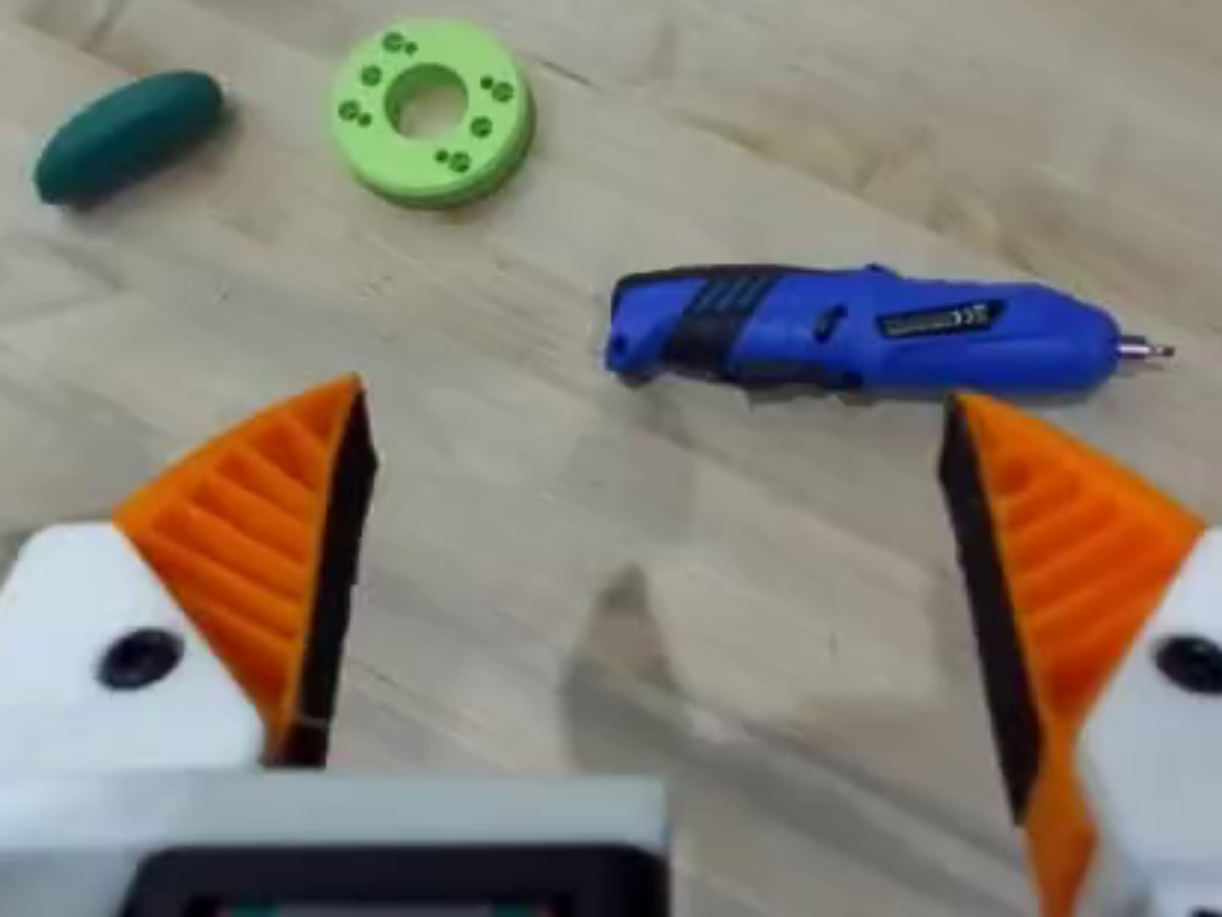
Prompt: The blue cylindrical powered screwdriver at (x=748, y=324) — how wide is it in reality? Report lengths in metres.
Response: About 0.049 metres

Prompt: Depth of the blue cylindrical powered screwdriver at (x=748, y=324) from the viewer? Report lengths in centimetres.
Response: About 43.2 centimetres

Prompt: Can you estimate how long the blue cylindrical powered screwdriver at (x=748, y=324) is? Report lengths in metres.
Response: About 0.199 metres

